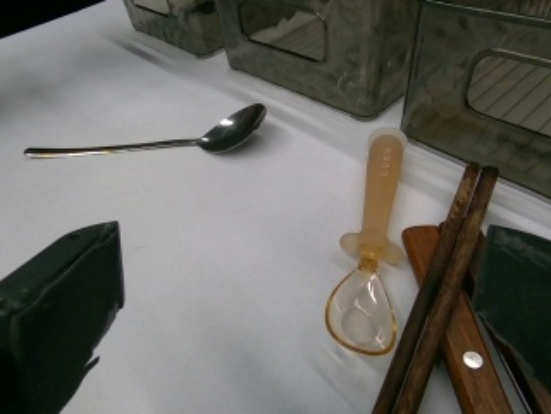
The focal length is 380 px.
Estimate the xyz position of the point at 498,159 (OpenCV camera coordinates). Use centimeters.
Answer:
(10.9, -2.3, 18.7)

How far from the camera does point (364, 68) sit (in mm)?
219

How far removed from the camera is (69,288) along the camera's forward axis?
2.54 inches

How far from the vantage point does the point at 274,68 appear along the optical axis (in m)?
0.275

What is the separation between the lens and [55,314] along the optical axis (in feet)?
0.200

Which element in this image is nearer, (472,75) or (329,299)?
(329,299)

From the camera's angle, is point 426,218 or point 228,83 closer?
point 426,218

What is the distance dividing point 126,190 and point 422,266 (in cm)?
17.2

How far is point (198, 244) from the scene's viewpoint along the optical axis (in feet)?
0.622

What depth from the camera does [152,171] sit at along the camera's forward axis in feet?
0.778

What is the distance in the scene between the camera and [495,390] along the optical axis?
0.398 ft

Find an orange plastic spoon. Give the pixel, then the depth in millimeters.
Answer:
[372, 250], 164 millimeters

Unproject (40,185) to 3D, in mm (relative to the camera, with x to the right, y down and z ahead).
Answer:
(-158, -14, 243)

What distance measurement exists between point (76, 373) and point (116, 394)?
8.9 centimetres

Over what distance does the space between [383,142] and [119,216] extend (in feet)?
0.500

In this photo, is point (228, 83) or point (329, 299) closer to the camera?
point (329, 299)

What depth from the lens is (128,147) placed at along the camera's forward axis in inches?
10.22

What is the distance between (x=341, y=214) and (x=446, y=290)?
6.5cm
